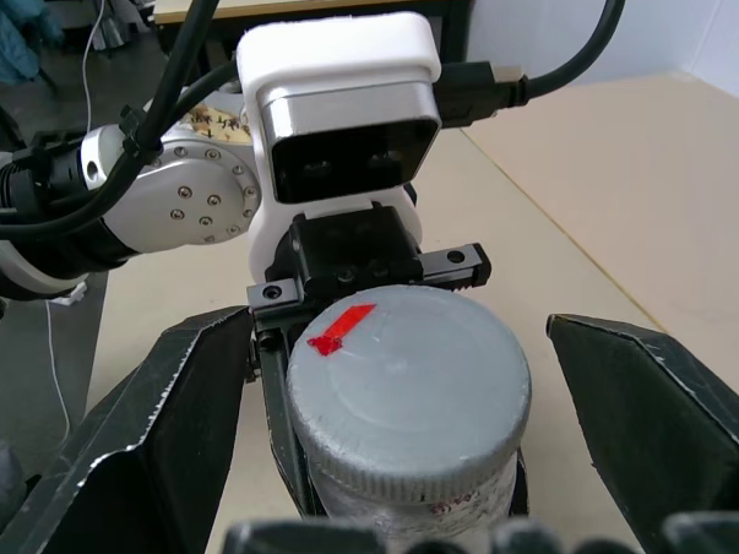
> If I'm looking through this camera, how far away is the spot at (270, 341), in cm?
13.9
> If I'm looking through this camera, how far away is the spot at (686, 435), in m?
0.064
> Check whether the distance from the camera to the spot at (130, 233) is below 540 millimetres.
yes
